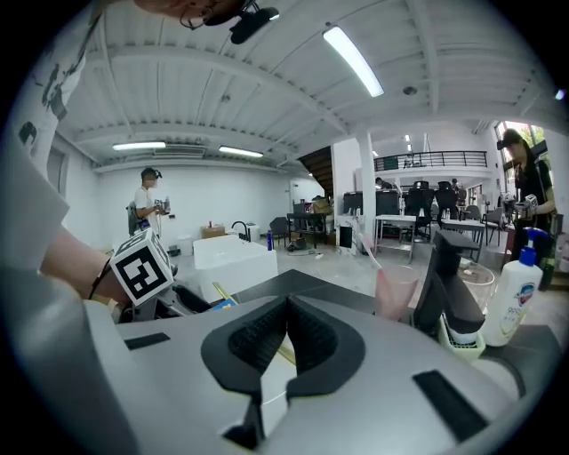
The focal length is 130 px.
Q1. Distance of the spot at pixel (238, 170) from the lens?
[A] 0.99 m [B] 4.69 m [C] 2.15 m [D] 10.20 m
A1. [B] 4.69 m

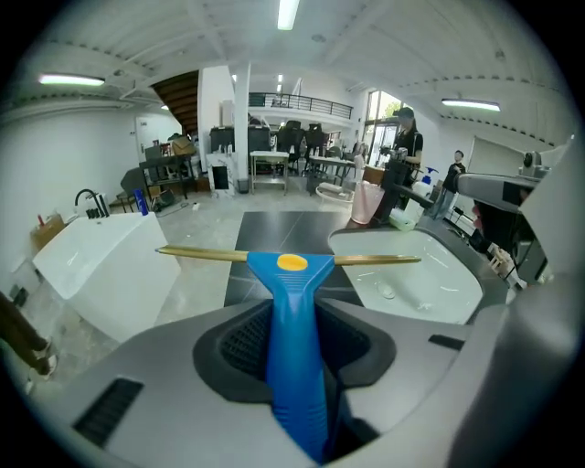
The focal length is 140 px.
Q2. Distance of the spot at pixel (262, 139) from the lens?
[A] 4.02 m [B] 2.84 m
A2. [B] 2.84 m

